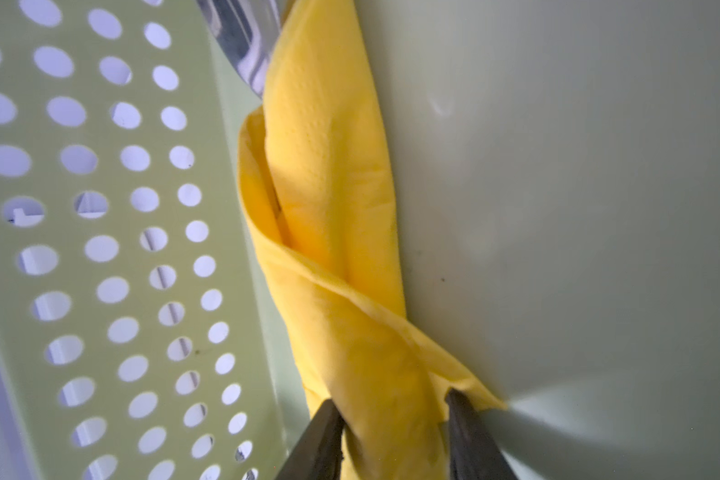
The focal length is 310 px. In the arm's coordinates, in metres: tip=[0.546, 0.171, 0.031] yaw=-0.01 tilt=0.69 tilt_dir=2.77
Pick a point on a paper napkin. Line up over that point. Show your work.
Paper napkin: pixel (339, 210)
Where the gripper would land: (389, 412)
Offset right in the picture: about -0.011 m
Offset up in the picture: about 0.059 m
Picture right, in the arm's axes = (cos(yaw), sin(yaw)) = (cos(-0.01), sin(-0.01)) = (1.000, -0.010)
Picture up, in the arm's axes = (-sin(yaw), cos(yaw)) = (0.010, 1.000)
Move = offset right * picture right + offset up * picture up = -0.011 * (1.000, -0.010) + 0.059 * (0.010, 1.000) = (-0.010, 0.059) m
Goal = tip + move = (0.546, 0.171) + (-0.010, 0.059) = (0.536, 0.230) m
Distance to move = sqrt((-0.010)^2 + 0.059^2) = 0.060 m
Lined up before moving (within 0.02 m)? 0.060 >= 0.02, so no
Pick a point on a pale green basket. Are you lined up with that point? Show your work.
Pale green basket: pixel (79, 210)
Where the gripper would land: (389, 412)
Offset right in the picture: about -0.105 m
Offset up in the picture: about 0.054 m
Picture right, in the arm's axes = (cos(yaw), sin(yaw)) = (cos(-0.01), sin(-0.01)) = (1.000, -0.010)
Picture up, in the arm's axes = (-sin(yaw), cos(yaw)) = (0.010, 1.000)
Move = offset right * picture right + offset up * picture up = -0.105 * (1.000, -0.010) + 0.054 * (0.010, 1.000) = (-0.104, 0.055) m
Goal = tip + move = (0.546, 0.171) + (-0.104, 0.055) = (0.442, 0.226) m
Distance to move = sqrt((-0.104)^2 + 0.055^2) = 0.118 m
Lined up (within 0.02 m)? 0.118 >= 0.02, so no
